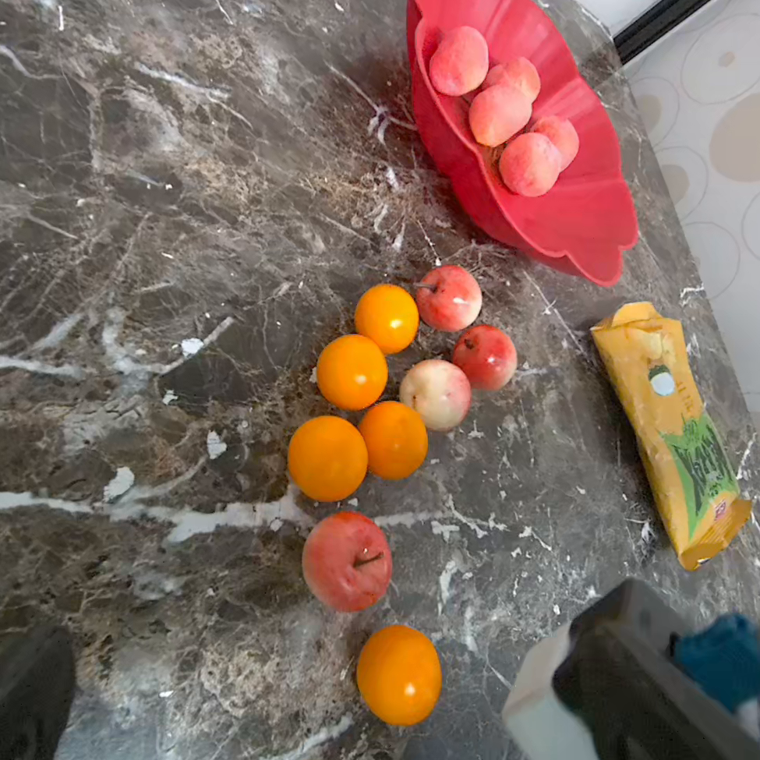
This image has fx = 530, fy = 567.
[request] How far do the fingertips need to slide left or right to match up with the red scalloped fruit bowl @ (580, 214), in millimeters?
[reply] Approximately 209 millimeters to the right.
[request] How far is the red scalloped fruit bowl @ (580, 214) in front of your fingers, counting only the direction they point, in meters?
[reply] That'd be 0.370 meters.
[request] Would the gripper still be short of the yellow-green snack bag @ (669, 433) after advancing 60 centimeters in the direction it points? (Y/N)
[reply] N
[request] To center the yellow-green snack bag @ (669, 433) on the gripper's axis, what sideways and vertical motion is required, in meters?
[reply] Move 0.269 meters to the right and 0.147 meters down.
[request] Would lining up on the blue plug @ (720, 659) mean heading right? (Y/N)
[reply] Y
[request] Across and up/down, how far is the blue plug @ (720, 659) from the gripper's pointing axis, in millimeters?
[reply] To center the blue plug @ (720, 659) on the tool axis, the gripper moves 90 millimeters to the right and 23 millimeters down.
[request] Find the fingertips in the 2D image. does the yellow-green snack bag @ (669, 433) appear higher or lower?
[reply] The yellow-green snack bag @ (669, 433) is higher in the 2D image.
